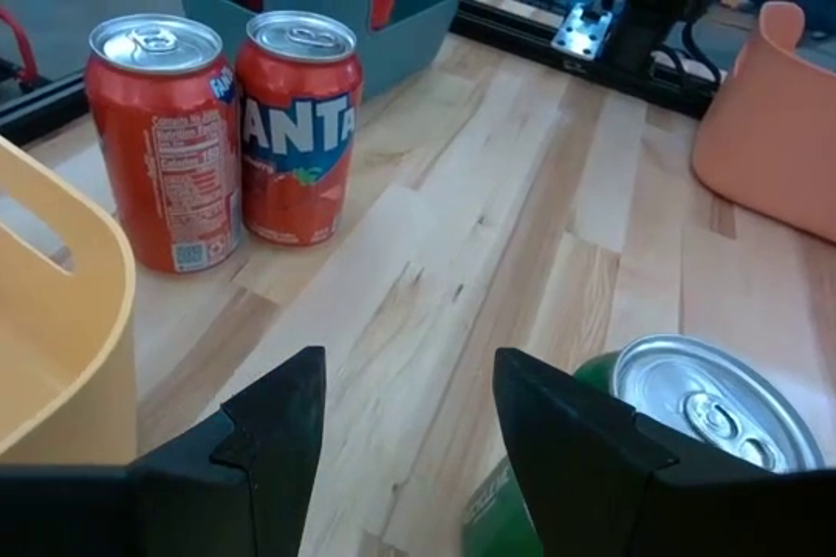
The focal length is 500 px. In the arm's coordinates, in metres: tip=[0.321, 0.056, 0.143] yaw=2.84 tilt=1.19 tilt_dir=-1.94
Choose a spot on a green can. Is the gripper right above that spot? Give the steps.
Green can: pixel (706, 410)
Where the gripper would land: below the picture
Offset right in the picture ≈ 0.082 m
Offset up in the picture ≈ 0.005 m
Picture right, in the arm's axes = (cos(yaw), sin(yaw)) = (cos(2.84), sin(2.84)) = (-0.955, 0.297)
Picture up, in the arm's axes = (-sin(yaw), cos(yaw)) = (-0.297, -0.955)
Move = offset right · picture right + offset up · picture up = 0.082 · (-0.955, 0.297) + 0.005 · (-0.297, -0.955) = (-0.080, 0.020) m
Target = tip + move = (0.321, 0.056) + (-0.080, 0.020) = (0.241, 0.076) m
Length of the move = √((-0.080)² + 0.020²) = 0.082 m
Lined up (within 0.02 m)? 0.082 ≥ 0.02, so no
